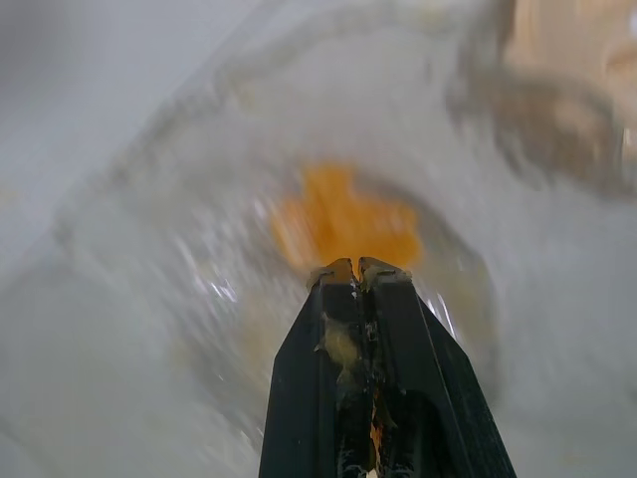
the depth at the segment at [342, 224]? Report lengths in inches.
Its depth is about 6.8 in.

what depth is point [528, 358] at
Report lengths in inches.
About 6.1 in from the camera.

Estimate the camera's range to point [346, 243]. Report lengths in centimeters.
Depth: 16.9 cm.

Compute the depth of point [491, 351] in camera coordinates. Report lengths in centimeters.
15.8 cm.

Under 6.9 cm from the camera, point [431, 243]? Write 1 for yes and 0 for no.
0

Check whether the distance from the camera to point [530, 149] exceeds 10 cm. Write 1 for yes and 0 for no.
1

